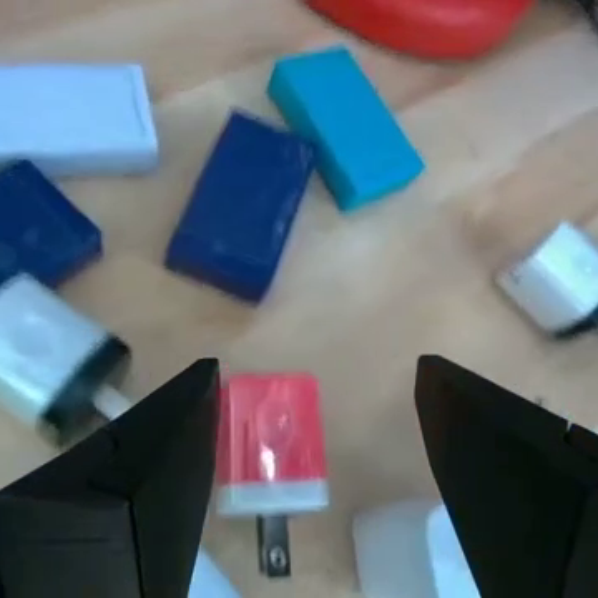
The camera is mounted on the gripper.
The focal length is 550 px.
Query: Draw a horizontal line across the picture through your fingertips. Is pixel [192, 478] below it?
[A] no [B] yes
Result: B
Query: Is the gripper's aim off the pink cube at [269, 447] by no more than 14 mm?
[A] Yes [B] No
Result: B
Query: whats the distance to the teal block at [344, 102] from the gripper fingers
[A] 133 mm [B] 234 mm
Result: A
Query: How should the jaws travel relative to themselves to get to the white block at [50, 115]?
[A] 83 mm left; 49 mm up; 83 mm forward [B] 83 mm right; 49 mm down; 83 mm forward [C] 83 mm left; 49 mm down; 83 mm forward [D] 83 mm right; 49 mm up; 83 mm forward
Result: A
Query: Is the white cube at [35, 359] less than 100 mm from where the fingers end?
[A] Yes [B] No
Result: A
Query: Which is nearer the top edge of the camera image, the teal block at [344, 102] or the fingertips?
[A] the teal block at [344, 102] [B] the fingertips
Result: A
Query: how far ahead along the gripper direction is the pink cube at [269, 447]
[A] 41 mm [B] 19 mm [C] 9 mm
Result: B
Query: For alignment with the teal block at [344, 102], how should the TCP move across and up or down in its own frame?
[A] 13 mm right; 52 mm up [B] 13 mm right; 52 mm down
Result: A
